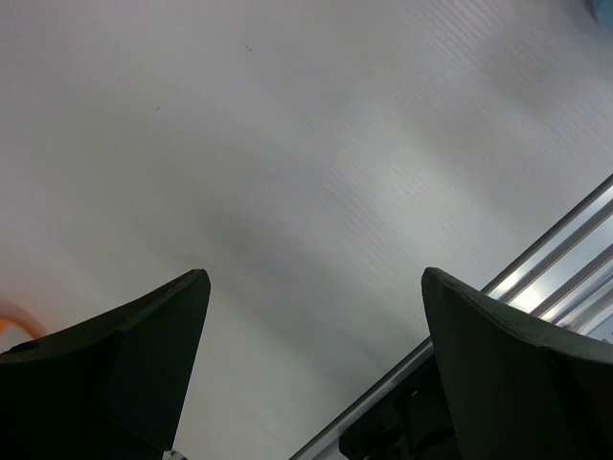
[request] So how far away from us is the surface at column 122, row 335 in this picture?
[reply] 3.3 inches
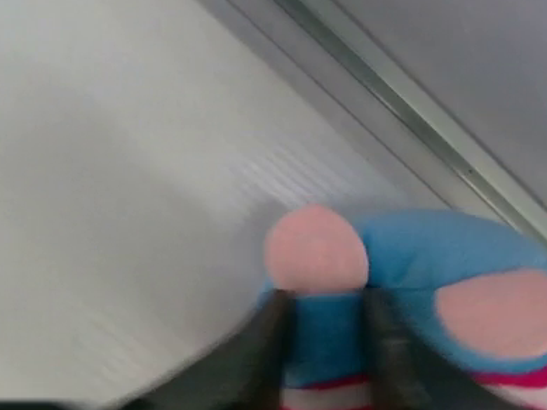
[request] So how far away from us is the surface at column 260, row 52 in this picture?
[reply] 7.2 inches
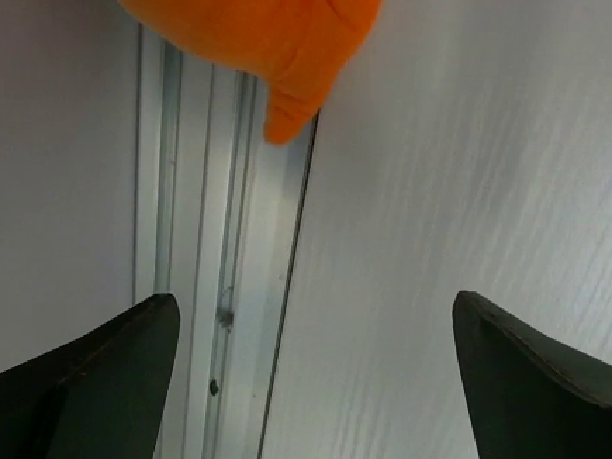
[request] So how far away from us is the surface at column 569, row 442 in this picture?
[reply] 3.1 inches
